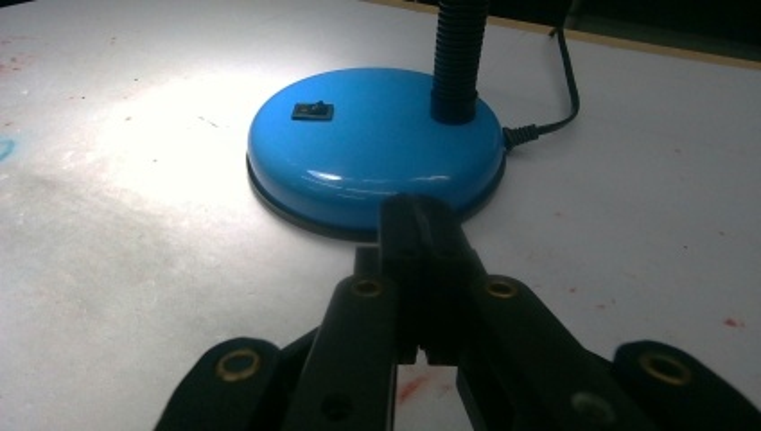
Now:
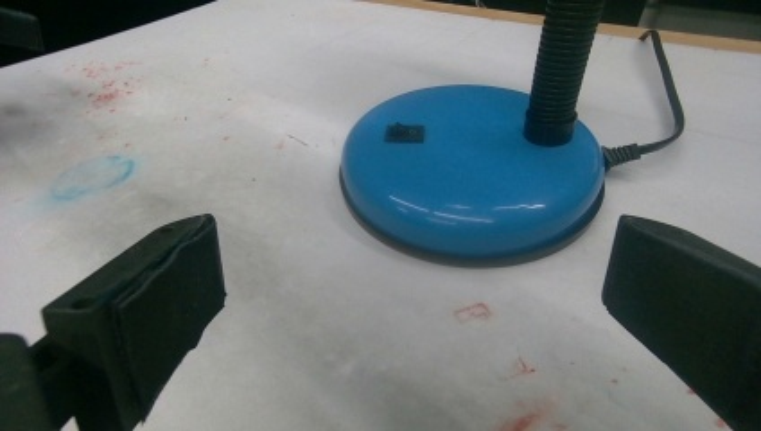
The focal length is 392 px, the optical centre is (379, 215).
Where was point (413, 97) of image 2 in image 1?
[326, 78]
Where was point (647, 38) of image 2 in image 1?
[554, 35]
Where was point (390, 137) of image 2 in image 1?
[298, 115]
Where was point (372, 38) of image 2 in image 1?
[296, 24]
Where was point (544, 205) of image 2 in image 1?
[448, 177]
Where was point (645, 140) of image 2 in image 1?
[543, 122]
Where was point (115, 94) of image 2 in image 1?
[1, 70]
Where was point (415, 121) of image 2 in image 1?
[324, 100]
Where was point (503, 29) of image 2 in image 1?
[426, 21]
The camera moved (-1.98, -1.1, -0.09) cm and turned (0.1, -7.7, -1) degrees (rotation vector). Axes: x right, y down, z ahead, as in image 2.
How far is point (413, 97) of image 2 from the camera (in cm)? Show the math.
In image 1: (326, 78)
Lens distortion: small
Without the rotation = (326, 78) rotated by (-0.1, 7.7, 1) degrees = (381, 80)
Parallax in x = 381 - 413 = -32 px
Pixels from centre = 381 - 379 = 2 px
Depth = (focal length · move right - pixels from centre · move ahead) / parallax = (392 · (-1.98) - 2 · (-0.09)) / (-32) = (-776.16 - (-0.18)) / (-32) = -775.98 / (-32) = 24.2 cm
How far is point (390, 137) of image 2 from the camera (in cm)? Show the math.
In image 1: (298, 115)
Lens distortion: small
Without the rotation = (298, 115) rotated by (-0.1, 7.7, 1) degrees = (353, 117)
Parallax in x = 353 - 390 = -37 px
Pixels from centre = 353 - 379 = -26 px
Depth = (focal length · move right - pixels from centre · move ahead) / parallax = (392 · (-1.98) - (-26) · (-0.09)) / (-37) = (-776.16 - 2.34) / (-37) = -778.5 / (-37) = 21.0 cm
